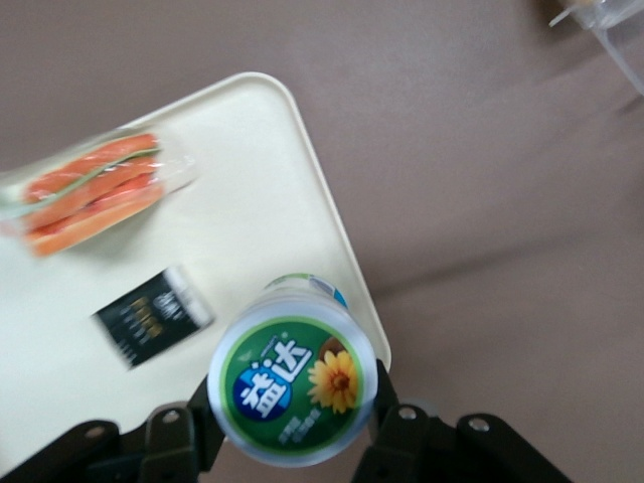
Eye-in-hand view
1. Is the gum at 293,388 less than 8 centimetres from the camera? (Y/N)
N
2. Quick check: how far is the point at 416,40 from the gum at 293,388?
Looks like 263 millimetres.
